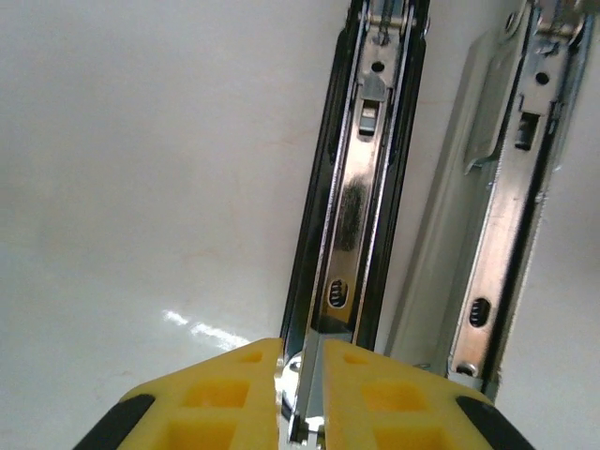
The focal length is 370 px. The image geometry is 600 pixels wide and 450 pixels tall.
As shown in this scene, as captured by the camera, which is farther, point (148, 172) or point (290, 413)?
point (148, 172)

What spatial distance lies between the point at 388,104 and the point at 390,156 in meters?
0.016

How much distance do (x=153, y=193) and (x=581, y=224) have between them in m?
0.164

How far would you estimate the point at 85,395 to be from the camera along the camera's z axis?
0.162m

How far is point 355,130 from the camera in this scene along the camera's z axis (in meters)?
0.112

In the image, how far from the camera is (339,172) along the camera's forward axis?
4.46 inches

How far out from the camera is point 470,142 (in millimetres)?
125

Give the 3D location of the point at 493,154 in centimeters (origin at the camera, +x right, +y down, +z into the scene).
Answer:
(5.9, -2.1, 11.0)

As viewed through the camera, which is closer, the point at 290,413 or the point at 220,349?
the point at 290,413

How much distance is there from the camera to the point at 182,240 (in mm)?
152

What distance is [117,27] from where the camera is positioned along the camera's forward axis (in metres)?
0.152

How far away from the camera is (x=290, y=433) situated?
109 millimetres

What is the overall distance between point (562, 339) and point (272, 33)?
15.8 centimetres

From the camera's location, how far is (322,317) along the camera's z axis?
0.113m

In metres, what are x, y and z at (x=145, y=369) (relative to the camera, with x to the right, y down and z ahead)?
(-0.066, 0.062, 0.158)

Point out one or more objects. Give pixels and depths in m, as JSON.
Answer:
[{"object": "stapler", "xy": [361, 187], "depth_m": 0.112}]

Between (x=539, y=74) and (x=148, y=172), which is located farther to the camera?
(x=148, y=172)

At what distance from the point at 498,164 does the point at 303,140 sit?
0.226 feet
